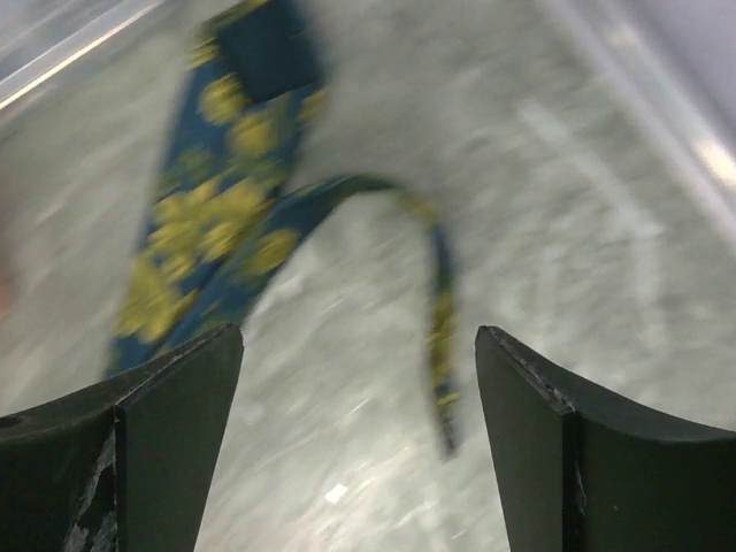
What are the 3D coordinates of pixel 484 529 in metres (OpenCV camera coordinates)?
(0.068, 0.147, 0.286)

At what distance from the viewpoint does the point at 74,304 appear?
0.270 m

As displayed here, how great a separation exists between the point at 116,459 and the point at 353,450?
21.4 cm

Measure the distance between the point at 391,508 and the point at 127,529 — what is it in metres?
0.228

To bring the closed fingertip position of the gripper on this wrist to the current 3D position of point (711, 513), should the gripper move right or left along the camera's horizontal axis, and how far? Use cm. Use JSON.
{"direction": "right", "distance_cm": 3.8}

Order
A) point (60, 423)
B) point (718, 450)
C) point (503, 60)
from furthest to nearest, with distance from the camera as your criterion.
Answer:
point (503, 60)
point (60, 423)
point (718, 450)

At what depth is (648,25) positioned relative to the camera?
251mm

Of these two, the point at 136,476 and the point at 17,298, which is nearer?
the point at 136,476

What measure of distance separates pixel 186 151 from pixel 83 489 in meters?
0.218

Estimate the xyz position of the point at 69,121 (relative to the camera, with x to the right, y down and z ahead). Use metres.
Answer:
(-0.154, -0.080, 0.258)

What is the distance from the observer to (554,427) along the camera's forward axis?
0.083 metres

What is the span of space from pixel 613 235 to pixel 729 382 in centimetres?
10.9

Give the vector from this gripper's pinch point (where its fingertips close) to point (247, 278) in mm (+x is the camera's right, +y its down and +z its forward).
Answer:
(-61, -17, 119)

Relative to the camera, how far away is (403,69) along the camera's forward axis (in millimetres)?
254

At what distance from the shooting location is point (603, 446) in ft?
0.215

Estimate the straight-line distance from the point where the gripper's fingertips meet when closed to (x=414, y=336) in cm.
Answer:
12.7

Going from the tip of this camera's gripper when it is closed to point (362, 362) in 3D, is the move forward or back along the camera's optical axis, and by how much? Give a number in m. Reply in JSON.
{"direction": "forward", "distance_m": 0.125}

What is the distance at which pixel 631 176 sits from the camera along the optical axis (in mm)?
261

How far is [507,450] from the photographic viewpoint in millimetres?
113

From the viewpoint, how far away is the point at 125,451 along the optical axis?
0.271 ft

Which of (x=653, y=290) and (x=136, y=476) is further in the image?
(x=653, y=290)

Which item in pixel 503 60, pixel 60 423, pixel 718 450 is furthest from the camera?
pixel 503 60

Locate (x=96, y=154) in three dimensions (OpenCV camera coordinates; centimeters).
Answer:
(-14.1, -6.3, 26.0)

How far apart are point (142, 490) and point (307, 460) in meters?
0.204

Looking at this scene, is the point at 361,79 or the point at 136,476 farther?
the point at 361,79

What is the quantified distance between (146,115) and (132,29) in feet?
0.135

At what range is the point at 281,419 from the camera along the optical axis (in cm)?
27.8
